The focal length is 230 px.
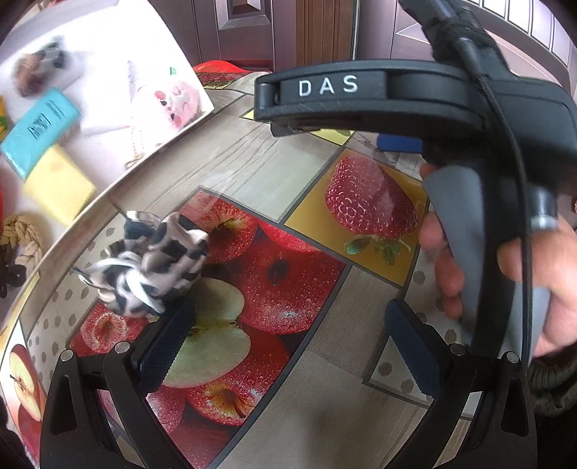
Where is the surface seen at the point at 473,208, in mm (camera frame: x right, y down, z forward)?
(76, -11, 71)

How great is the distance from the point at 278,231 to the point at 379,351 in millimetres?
90

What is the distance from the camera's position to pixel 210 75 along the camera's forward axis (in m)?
0.33

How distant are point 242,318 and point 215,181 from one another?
10.7 cm

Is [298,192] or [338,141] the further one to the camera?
[338,141]

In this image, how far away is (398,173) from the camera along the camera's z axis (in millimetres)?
173

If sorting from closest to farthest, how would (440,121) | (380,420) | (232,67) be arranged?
(440,121)
(380,420)
(232,67)

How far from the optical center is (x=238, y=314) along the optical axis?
11.0cm

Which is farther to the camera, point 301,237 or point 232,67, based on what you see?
point 232,67

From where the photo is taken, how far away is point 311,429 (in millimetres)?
77

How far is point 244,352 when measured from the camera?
99mm

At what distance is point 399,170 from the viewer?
17.6cm

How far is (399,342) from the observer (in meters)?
0.09

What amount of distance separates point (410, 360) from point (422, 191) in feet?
0.45

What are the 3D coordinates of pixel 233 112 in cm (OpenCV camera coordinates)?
(-6.4, -14.1, 23.4)

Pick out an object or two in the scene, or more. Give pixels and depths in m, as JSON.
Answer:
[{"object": "black-and-white scrunchie", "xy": [152, 265], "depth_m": 0.081}, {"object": "fruit-print tablecloth", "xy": [300, 386], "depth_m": 0.090}]

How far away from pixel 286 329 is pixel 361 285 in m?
0.05

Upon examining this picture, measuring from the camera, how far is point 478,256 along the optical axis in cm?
7.3
